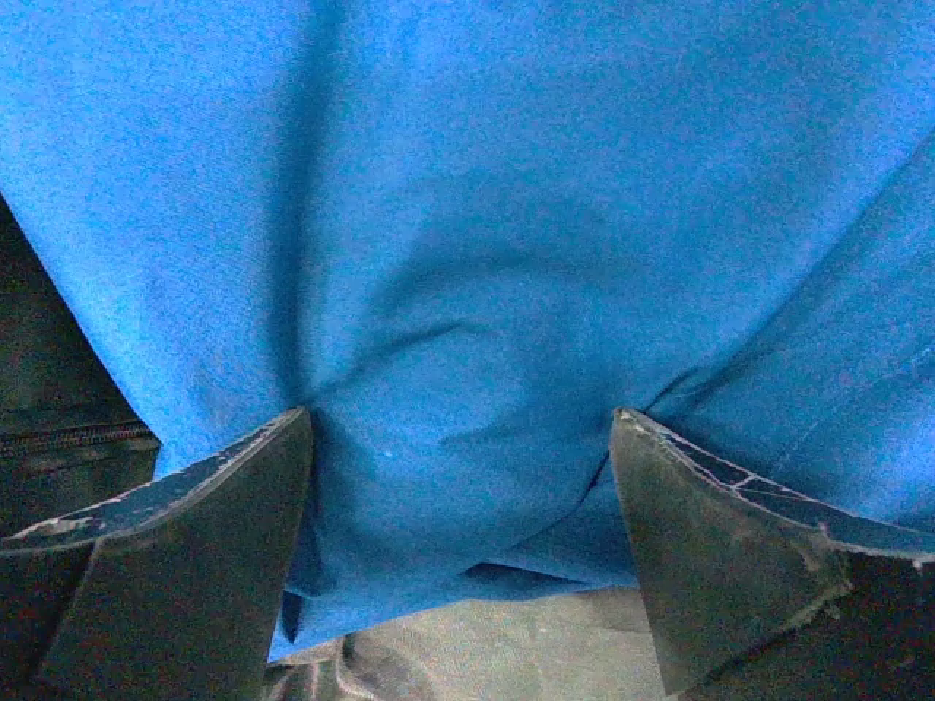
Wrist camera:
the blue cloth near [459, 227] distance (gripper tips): 5.0 cm
